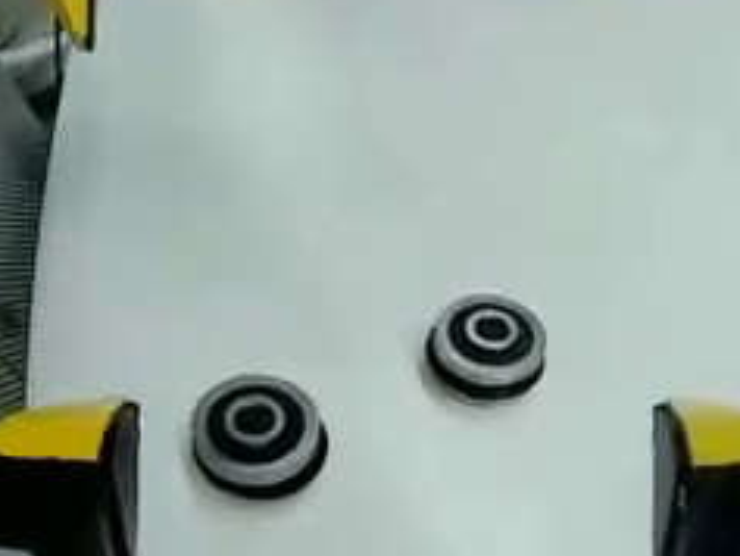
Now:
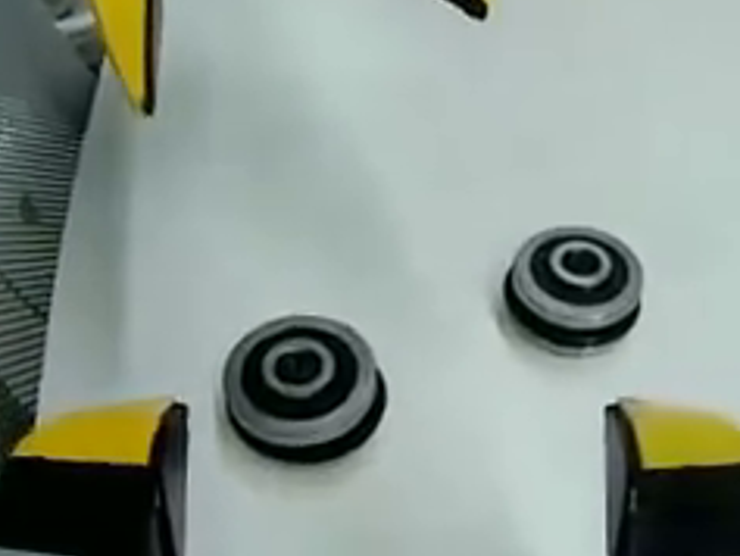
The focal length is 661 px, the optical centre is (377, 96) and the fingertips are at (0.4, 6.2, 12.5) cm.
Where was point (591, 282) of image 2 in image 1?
[501, 346]
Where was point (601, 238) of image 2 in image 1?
[510, 307]
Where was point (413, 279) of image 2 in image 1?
[347, 337]
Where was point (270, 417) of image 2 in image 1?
[230, 460]
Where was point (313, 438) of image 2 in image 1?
[267, 479]
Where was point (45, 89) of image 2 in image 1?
[0, 135]
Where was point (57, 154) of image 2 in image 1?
[12, 197]
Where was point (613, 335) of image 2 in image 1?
[520, 390]
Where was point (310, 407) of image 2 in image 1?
[265, 453]
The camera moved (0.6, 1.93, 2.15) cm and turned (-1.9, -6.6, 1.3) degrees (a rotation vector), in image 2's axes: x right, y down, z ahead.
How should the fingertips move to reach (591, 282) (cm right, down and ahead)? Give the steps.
In image 1: (501, 346)
Lens distortion: too large to triangulate
Estimated depth: about 18.4 cm
Right of the camera: about 6.4 cm
Down from the camera: about 5.6 cm
Offset = (right, down, depth) - fingertips = (6.4, 5.6, 18.4) - (0.4, 6.2, 12.5) = (6.0, -0.6, 5.9) cm
Is that point where the fingertips would close? no
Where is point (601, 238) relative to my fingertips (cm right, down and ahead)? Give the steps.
In image 1: (510, 307)
Lens distortion: too large to triangulate
Estimated depth: about 20.3 cm
Right of the camera: about 7.3 cm
Down from the camera: about 4.7 cm
Offset = (right, down, depth) - fingertips = (7.3, 4.7, 20.3) - (0.4, 6.2, 12.5) = (6.9, -1.5, 7.8) cm
Is that point where the fingertips would close? no
